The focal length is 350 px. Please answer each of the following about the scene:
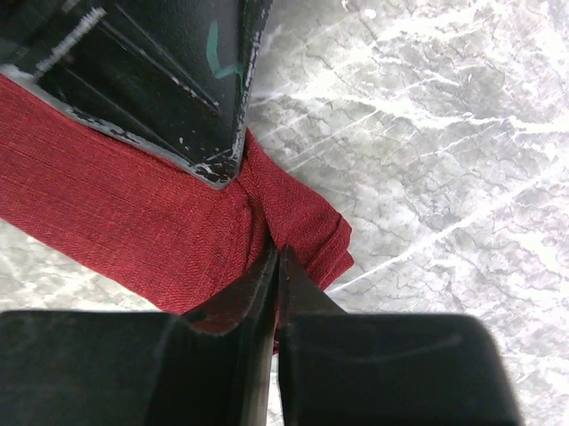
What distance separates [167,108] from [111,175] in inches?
2.14

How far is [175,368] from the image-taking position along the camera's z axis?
0.03 metres

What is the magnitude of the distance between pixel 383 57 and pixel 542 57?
0.08 metres

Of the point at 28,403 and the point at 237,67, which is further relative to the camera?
the point at 237,67

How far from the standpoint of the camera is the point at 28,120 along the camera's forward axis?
13.3cm

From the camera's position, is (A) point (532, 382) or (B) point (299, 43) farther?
(A) point (532, 382)

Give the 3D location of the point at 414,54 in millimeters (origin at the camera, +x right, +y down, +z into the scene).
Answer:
(54, -69, 152)

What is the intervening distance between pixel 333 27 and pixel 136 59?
0.281ft

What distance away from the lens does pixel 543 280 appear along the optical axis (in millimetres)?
220

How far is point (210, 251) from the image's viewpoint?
159mm

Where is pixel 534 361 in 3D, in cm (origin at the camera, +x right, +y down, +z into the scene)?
(17.6, 10.9, 25.0)

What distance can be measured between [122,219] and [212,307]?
8.8 cm

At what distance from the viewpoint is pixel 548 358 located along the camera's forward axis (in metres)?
0.25

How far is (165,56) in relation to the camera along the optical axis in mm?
96

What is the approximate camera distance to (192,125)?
117 millimetres

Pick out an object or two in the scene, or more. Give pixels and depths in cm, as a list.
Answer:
- napkin (116, 222): 14.9 cm

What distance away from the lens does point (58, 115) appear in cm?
13.5

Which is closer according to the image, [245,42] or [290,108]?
[245,42]
